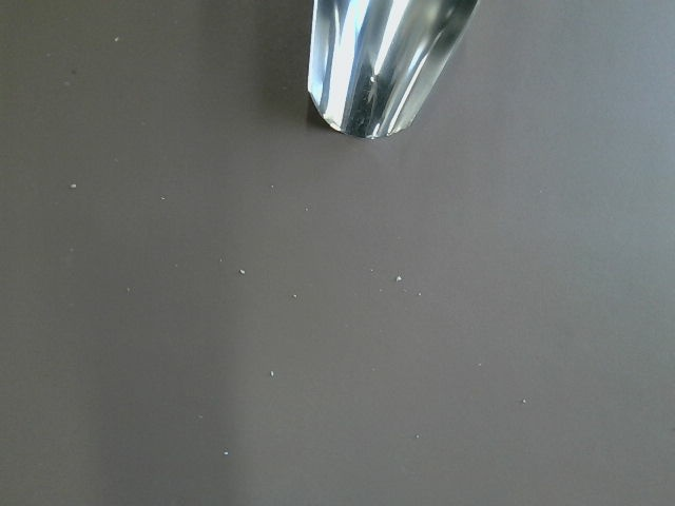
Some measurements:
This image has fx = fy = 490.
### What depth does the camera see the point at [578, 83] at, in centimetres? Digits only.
33.0

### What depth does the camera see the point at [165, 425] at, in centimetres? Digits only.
31.5

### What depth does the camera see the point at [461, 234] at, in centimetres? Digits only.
32.7

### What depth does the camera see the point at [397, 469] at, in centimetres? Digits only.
32.8

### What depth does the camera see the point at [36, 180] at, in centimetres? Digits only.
30.6

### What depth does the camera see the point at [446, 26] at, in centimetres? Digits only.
29.3

